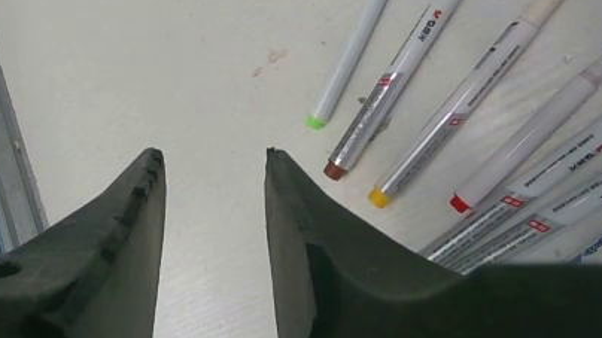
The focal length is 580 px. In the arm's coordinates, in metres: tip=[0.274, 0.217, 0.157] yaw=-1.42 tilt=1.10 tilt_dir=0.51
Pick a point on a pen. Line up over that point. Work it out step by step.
Pen: pixel (373, 118)
Where the gripper would land: (390, 160)
Offset right in the image ~ -0.006 m
Offset up in the image ~ 0.019 m
Image right, in the arm's axes = (cos(yaw), sin(yaw)) = (cos(-1.42), sin(-1.42)) = (0.150, -0.989)
Image up, in the arm's axes = (-sin(yaw), cos(yaw)) = (0.989, 0.150)
Move = offset right * image right + offset up * image up = -0.006 * (0.150, -0.989) + 0.019 * (0.989, 0.150) = (0.018, 0.009) m
Goal = tip + move = (0.274, 0.217) + (0.018, 0.009) = (0.292, 0.226) m
Length of the move = sqrt(0.018**2 + 0.009**2) = 0.02012 m
Lined up before the move (within 0.02 m)? 0.02012 >= 0.02, so no
